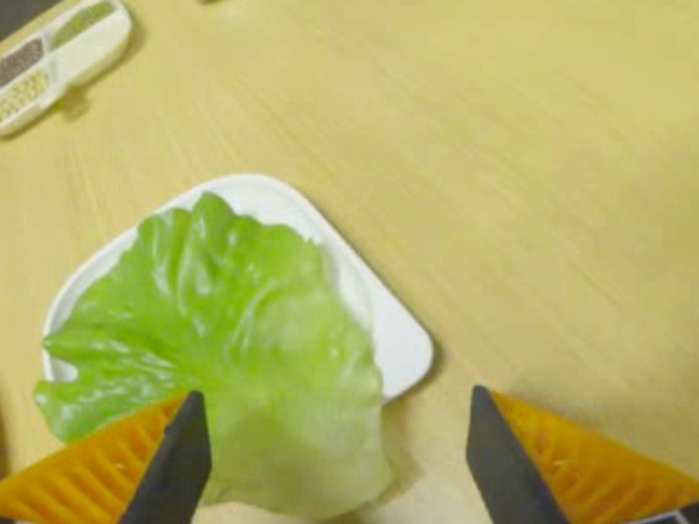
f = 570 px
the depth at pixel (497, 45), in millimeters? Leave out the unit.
260

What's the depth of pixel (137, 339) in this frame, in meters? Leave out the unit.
0.207

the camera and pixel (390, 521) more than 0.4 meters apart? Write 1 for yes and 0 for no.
0

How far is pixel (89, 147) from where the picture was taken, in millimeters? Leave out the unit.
332

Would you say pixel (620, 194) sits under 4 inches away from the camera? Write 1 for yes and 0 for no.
0

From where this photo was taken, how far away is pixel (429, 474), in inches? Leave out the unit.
6.6

